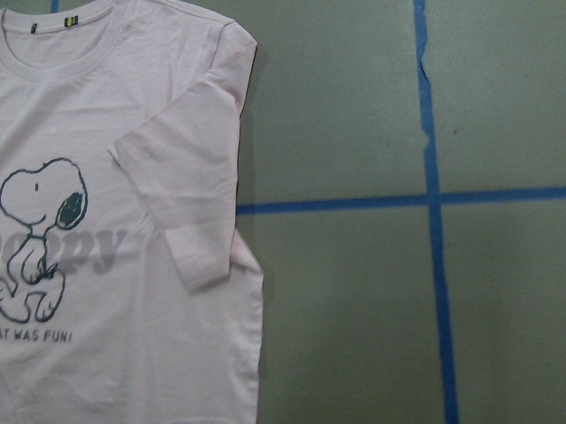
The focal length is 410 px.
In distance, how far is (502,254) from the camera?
31.4 cm

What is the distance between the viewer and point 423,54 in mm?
358

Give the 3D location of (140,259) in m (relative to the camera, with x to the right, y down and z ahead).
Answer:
(-0.137, 0.046, 0.388)

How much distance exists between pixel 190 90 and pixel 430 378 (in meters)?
0.334

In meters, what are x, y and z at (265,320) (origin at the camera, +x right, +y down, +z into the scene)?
(-0.016, 0.094, 0.350)

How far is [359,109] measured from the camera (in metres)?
0.363

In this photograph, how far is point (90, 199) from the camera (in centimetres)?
41.2

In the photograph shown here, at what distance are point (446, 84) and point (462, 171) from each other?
7.8 centimetres

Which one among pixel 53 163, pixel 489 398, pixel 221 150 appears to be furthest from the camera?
pixel 53 163

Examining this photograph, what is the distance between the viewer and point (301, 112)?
1.233 ft

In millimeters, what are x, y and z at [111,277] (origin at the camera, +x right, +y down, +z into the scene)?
(-165, 64, 391)

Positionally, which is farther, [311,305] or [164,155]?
[164,155]

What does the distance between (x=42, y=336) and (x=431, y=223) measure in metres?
0.376

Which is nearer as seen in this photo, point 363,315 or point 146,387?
point 363,315

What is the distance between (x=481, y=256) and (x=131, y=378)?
31.6 cm

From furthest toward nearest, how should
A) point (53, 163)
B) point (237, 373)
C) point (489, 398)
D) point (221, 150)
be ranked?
point (53, 163)
point (221, 150)
point (237, 373)
point (489, 398)

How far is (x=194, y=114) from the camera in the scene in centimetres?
40.0

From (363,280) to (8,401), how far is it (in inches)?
14.14

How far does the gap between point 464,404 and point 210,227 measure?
0.249 meters

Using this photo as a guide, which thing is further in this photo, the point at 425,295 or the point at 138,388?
the point at 138,388

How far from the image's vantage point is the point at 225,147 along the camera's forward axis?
1.255 feet

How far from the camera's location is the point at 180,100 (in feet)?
1.334

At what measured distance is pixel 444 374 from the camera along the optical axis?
1.012 feet
